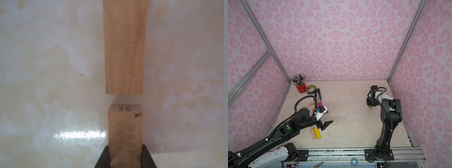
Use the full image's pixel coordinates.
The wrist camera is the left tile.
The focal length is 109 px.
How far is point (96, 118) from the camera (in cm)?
9.0
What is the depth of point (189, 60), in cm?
7.6
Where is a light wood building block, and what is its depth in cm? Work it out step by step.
Position in the image: (125, 126)
Edge pixels: (108, 145), (142, 144)
Span in the image = √((142 - 108)² + (145 - 144)²) = 34 px
Real span ≈ 2.4 cm
Depth = focal length × real span / span in the image = 109 × 2.4 / 34 = 7.7 cm
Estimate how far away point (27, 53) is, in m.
0.080
